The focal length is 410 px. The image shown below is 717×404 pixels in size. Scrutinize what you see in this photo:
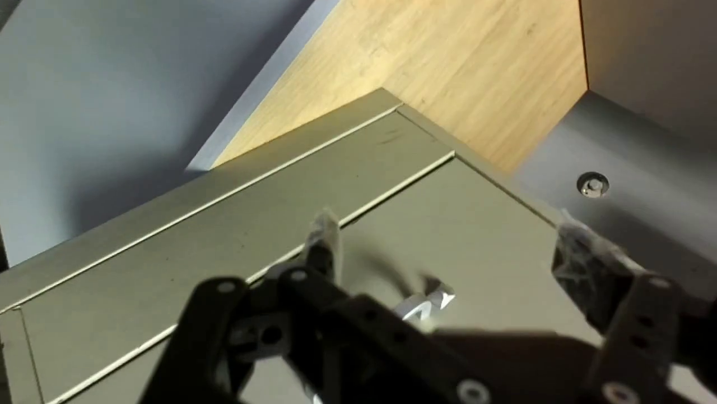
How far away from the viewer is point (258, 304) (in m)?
0.112

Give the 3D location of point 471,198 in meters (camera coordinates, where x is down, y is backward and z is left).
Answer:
(-0.004, -0.346, -0.093)

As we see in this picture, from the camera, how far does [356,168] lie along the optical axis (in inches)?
14.75

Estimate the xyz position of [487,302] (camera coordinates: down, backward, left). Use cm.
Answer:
(6.9, -28.3, -8.8)

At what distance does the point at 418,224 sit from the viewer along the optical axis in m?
0.332

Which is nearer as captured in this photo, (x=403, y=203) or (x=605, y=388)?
(x=605, y=388)

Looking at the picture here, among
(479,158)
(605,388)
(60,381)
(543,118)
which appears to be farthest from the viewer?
(543,118)

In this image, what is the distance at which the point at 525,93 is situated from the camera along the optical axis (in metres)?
0.615

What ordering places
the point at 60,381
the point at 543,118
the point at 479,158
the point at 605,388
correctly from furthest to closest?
1. the point at 543,118
2. the point at 479,158
3. the point at 60,381
4. the point at 605,388

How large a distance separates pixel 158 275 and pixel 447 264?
0.219 meters

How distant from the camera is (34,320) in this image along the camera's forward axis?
0.296 m

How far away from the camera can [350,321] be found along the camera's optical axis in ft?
0.294

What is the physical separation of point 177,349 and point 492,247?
0.870 ft

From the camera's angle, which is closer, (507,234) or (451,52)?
(507,234)

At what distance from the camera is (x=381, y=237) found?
1.068 ft

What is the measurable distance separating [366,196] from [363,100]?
127 millimetres

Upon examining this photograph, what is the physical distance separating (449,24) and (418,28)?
0.145 ft

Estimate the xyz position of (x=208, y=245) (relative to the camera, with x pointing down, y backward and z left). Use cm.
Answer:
(3.4, -32.9, 12.2)

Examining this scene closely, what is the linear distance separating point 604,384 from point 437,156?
0.317m

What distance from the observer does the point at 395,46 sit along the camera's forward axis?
1.345 ft

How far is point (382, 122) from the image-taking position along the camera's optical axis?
1.355 ft

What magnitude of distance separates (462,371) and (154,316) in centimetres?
27.6
